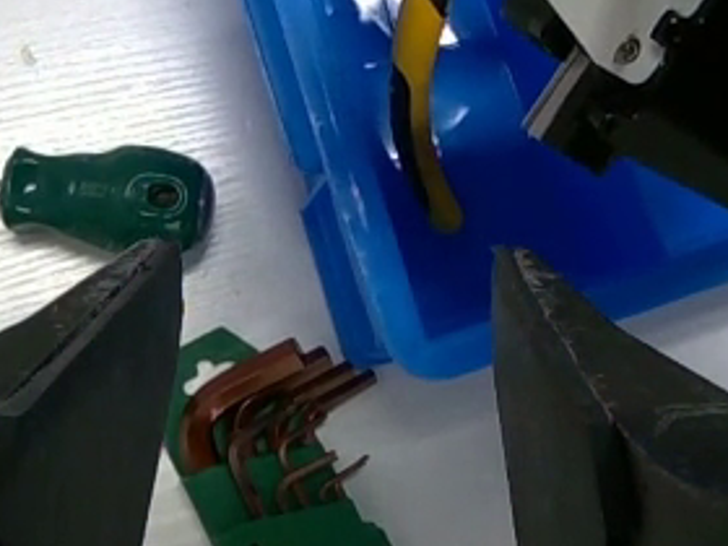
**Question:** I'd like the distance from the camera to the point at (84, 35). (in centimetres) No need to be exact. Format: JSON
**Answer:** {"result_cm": 33}

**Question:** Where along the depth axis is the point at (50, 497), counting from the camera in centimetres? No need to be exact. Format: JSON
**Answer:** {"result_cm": 10}

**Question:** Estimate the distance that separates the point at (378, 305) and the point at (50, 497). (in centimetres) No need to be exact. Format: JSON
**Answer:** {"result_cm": 16}

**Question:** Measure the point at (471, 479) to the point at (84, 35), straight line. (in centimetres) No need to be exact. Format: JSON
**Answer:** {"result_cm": 19}

